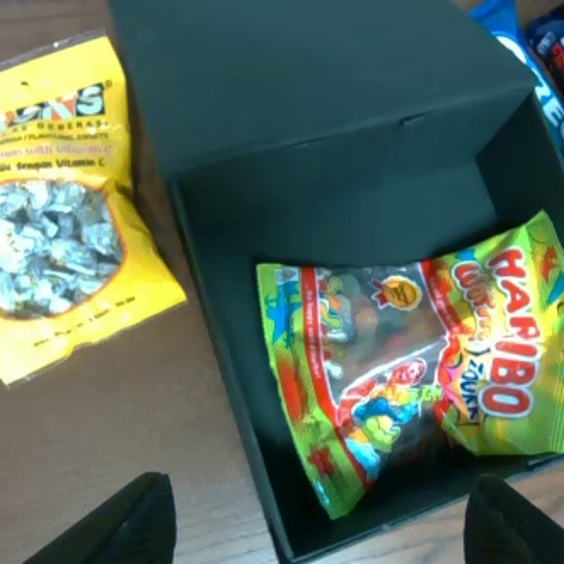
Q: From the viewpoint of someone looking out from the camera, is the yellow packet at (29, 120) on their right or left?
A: left
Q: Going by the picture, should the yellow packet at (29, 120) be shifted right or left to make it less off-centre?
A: right
